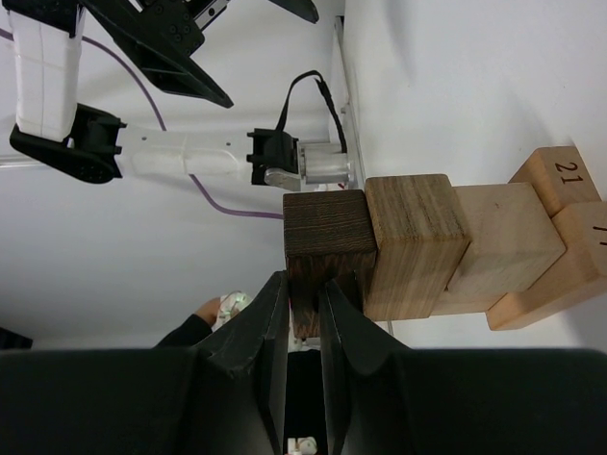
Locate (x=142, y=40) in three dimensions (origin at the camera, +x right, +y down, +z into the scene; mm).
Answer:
(-110, -128, 261)

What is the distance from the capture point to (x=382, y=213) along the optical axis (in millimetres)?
123

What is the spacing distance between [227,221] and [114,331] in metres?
1.387

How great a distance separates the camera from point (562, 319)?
0.462 ft

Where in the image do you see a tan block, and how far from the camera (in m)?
(414, 244), 0.117 m

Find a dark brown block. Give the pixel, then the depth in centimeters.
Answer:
(328, 236), 12.3 centimeters

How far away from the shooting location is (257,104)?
36.89 inches

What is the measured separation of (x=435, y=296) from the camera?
14.6 cm

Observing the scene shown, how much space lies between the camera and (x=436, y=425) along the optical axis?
0.030 metres

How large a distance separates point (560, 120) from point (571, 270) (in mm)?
58

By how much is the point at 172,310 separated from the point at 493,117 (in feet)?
6.838

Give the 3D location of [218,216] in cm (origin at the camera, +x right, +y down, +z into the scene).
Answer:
(-30.1, -3.8, 135.6)

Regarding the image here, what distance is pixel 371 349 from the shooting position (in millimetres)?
78

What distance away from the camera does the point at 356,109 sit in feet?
1.914

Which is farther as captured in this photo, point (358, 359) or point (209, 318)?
point (209, 318)

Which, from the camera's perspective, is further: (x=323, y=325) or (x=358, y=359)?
(x=323, y=325)

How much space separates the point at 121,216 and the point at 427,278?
4.494 feet

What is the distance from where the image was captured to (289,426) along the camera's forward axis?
99.4 centimetres
